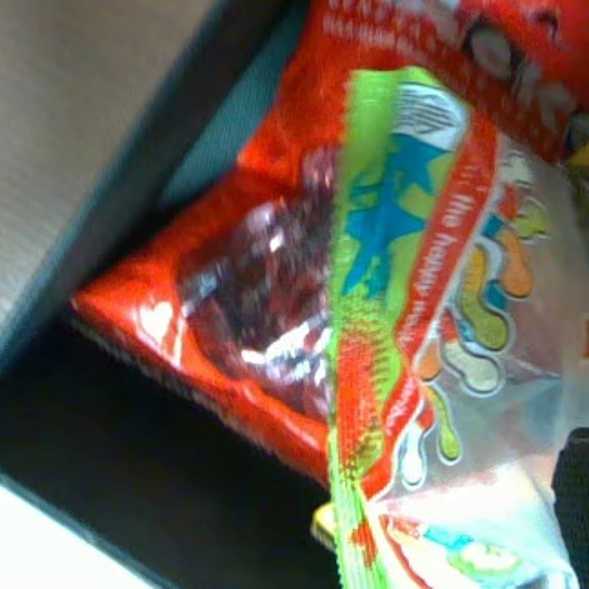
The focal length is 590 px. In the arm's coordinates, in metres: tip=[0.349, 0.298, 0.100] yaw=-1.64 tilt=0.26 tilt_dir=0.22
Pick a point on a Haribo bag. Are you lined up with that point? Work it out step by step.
Haribo bag: pixel (208, 306)
Spot straight below the gripper: (284, 348)
Error right in the picture ≈ -0.021 m
Error up in the picture ≈ 0.010 m
Picture right, in the arm's axes = (cos(yaw), sin(yaw)) = (cos(-1.64), sin(-1.64)) = (-0.069, -0.998)
Picture up, in the arm's axes = (-sin(yaw), cos(yaw)) = (0.998, -0.069)
Move = error right · picture right + error up · picture up = -0.021 · (-0.069, -0.998) + 0.010 · (0.998, -0.069) = (0.011, 0.020) m
New position = tip + move = (0.349, 0.298) + (0.011, 0.020) = (0.360, 0.318) m
Distance to move = √(0.011² + 0.020²) = 0.023 m
Lined up (within 0.02 m)? 0.023 ≥ 0.02, so no
